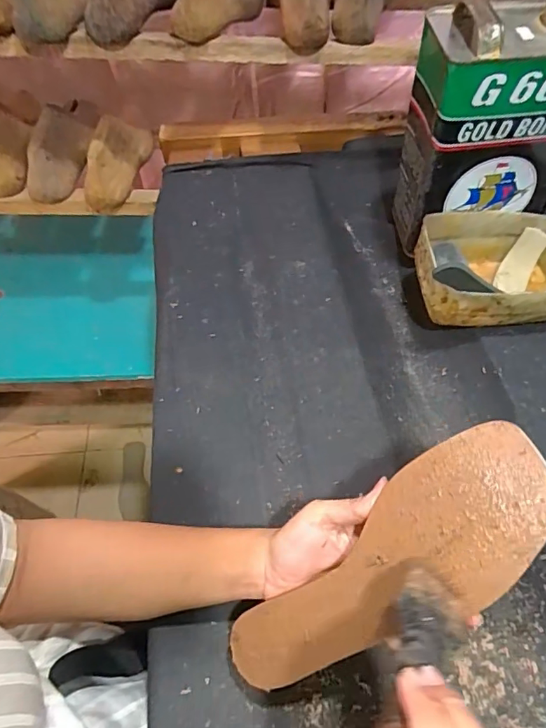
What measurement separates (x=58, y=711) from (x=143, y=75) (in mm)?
1050

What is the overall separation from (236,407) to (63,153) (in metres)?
0.48

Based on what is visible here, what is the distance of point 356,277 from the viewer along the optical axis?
0.64m

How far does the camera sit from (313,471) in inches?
18.28

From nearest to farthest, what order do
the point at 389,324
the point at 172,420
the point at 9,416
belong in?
the point at 172,420
the point at 389,324
the point at 9,416

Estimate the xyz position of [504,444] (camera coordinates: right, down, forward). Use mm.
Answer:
(139, 49, 288)

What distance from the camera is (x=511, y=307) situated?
51.0cm

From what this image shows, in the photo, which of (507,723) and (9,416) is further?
(9,416)

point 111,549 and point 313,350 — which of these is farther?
point 313,350

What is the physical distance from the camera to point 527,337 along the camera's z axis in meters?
0.55

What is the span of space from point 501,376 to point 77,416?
1.00m

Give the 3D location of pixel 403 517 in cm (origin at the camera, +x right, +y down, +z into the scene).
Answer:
(8.1, 9.5, 29.9)

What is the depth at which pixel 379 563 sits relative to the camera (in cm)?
30.2

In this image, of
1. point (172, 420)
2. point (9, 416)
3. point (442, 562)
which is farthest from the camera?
point (9, 416)

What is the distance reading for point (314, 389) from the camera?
1.693ft

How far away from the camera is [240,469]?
1.527 ft

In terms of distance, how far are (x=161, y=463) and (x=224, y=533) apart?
120mm

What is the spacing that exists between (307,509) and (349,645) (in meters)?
0.09

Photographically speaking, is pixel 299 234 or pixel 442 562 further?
pixel 299 234

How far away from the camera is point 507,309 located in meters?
0.51

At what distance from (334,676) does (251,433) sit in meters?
0.22

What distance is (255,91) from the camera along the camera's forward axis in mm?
1071

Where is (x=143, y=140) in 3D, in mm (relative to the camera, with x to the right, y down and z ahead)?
(-193, -337, 773)
